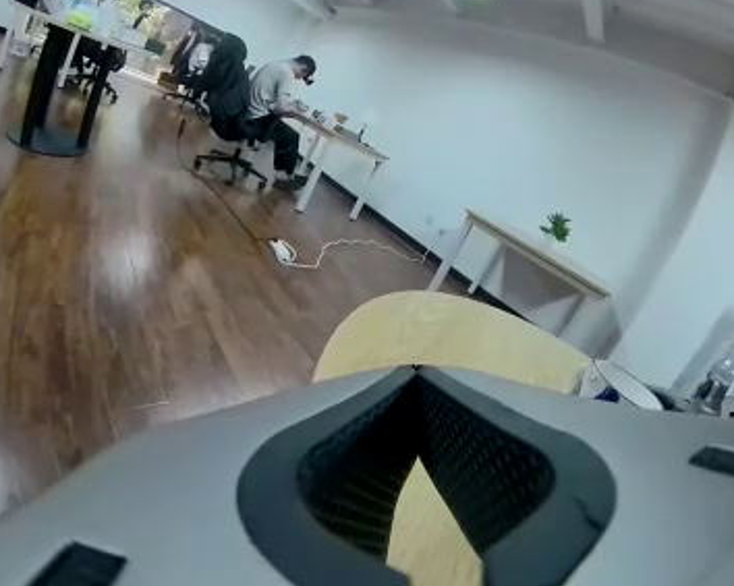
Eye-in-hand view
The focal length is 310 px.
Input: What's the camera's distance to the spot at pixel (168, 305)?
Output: Roughly 114.1 centimeters.
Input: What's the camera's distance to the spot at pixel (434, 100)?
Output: Roughly 286.3 centimeters.
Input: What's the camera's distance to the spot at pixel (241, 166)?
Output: Roughly 251.7 centimeters.
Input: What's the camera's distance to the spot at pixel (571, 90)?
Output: Roughly 197.5 centimeters.
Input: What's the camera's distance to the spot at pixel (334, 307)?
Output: Roughly 167.4 centimeters.
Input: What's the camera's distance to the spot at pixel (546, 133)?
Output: Roughly 220.5 centimeters.
